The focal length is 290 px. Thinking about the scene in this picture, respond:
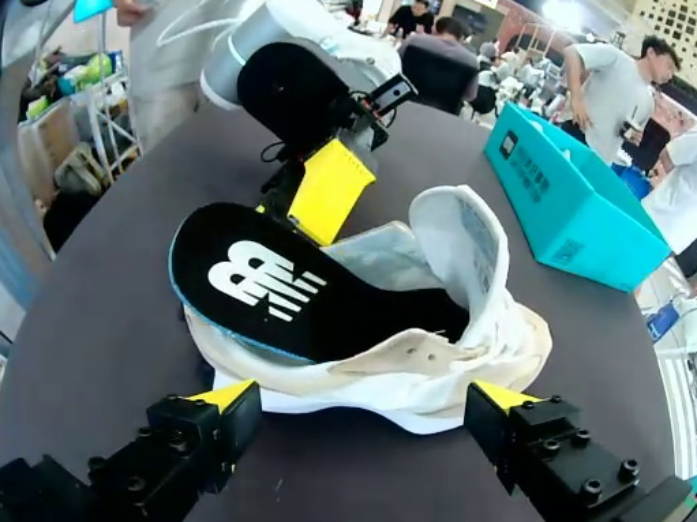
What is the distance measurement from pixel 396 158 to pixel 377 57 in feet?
0.80

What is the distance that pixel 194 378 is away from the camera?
188 mm

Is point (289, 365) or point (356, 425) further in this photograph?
point (356, 425)

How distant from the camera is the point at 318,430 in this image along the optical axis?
0.595 ft

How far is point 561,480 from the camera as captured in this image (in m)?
0.04

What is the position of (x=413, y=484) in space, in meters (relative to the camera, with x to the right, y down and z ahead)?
(0.046, 0.164, 0.160)

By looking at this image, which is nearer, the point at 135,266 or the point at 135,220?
the point at 135,266

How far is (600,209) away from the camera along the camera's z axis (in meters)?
0.26

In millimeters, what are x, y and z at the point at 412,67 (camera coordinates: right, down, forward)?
(334, -1084, 1303)

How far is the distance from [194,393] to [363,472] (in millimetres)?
140

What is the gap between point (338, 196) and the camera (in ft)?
0.42

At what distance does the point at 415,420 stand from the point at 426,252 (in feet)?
0.37

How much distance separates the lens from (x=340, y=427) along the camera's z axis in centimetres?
18.5

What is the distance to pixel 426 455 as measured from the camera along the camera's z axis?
176 mm

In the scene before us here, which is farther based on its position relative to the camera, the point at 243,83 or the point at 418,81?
the point at 418,81

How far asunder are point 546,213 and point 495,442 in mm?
386

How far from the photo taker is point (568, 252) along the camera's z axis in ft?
1.07
